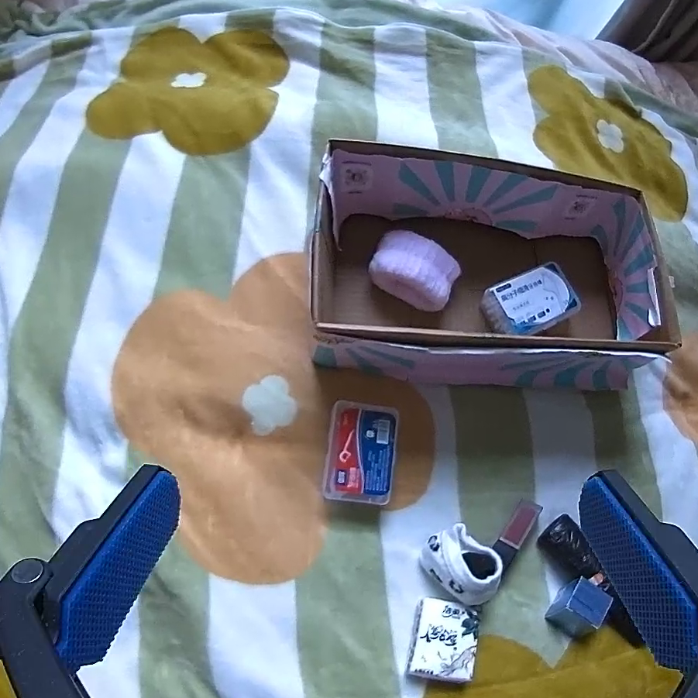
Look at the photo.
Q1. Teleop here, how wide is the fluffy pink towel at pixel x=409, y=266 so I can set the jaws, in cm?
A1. 7.6 cm

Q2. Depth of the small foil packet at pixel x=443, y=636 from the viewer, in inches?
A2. 11.8 in

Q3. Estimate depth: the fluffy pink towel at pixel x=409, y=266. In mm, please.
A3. 415 mm

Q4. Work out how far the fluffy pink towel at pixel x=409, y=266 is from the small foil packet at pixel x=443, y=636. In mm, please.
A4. 305 mm

